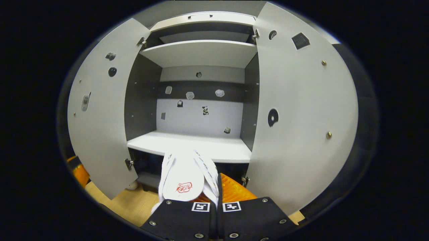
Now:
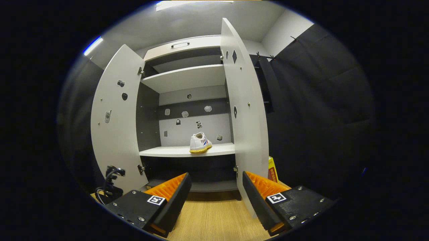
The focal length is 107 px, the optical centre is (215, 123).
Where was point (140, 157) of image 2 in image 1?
[129, 149]
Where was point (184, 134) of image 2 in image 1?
[186, 119]
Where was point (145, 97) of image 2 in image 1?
[142, 71]
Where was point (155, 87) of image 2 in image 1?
[158, 60]
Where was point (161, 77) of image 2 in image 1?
[167, 48]
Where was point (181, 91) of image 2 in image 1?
[190, 67]
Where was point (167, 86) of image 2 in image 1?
[173, 60]
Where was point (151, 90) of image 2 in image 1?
[152, 63]
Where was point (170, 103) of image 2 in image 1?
[174, 80]
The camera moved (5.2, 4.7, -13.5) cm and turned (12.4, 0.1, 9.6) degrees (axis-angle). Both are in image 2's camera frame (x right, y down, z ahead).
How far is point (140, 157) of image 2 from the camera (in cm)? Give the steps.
Match in image 1: (129, 149)
Lens distortion: too large to triangulate
Estimated depth ≈ 43.4 cm
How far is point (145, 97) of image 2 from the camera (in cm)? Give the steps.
Match in image 1: (142, 71)
Lens distortion: too large to triangulate
Estimated depth ≈ 54.7 cm
